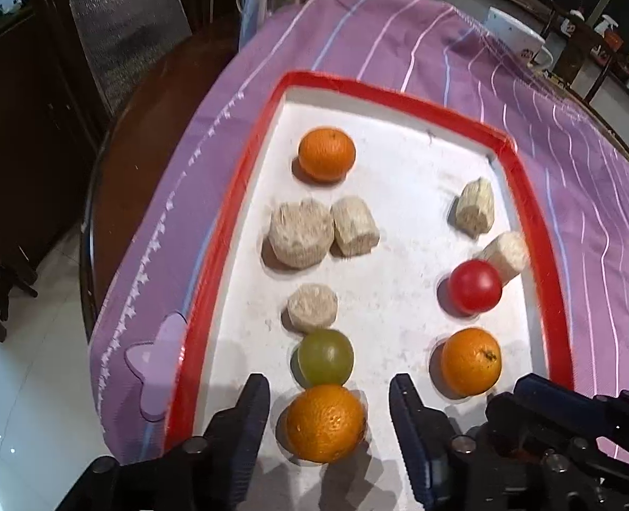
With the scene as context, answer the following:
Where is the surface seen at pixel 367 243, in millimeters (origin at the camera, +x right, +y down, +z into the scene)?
(29, -7, 179)

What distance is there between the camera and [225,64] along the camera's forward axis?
13.34 inches

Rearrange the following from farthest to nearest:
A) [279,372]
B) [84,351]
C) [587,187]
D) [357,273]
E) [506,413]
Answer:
[84,351], [587,187], [357,273], [279,372], [506,413]

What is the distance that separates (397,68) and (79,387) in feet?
3.564

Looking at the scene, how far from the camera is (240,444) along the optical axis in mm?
76

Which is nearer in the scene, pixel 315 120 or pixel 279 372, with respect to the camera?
pixel 279 372

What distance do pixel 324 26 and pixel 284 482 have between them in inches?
14.67

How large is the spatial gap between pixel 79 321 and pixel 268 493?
1050mm

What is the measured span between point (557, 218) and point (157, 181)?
35.1cm

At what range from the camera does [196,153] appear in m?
0.215

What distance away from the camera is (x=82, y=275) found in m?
0.194

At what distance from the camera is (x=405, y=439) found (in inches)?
3.23

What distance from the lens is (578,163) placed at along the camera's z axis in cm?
32.9

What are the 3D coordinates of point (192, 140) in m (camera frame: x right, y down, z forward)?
(-0.092, -0.089, 0.225)

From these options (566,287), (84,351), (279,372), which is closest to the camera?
(279,372)

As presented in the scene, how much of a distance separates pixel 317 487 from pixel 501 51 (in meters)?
0.561

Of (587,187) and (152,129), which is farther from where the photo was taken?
(587,187)

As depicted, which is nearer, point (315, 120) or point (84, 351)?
point (315, 120)

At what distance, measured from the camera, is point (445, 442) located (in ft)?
0.232

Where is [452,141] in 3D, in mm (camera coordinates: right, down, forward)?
(122, -105, 262)

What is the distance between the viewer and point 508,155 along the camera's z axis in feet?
0.793

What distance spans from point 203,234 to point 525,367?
0.721 ft

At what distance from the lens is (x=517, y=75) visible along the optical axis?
39.2cm
